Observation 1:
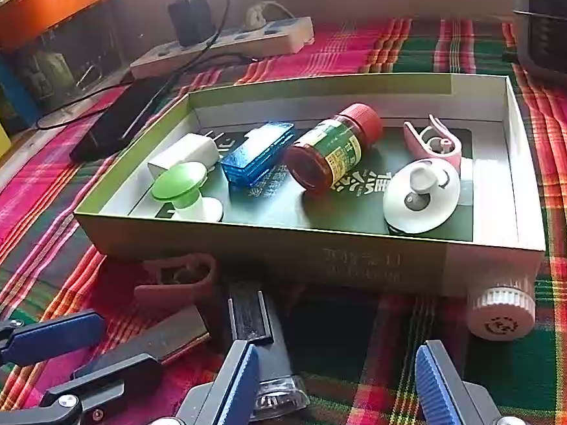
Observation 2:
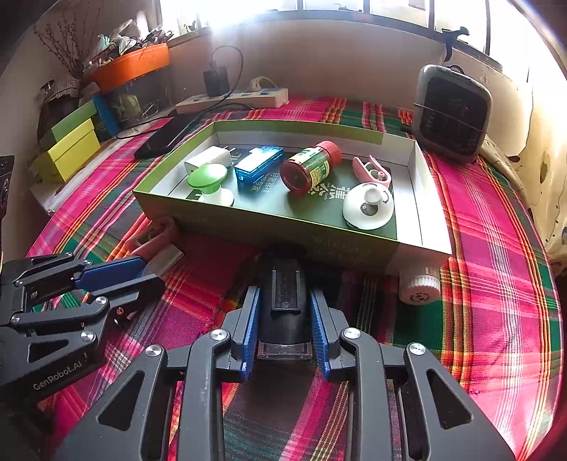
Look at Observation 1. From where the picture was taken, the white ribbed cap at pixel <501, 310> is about 5.2in away.
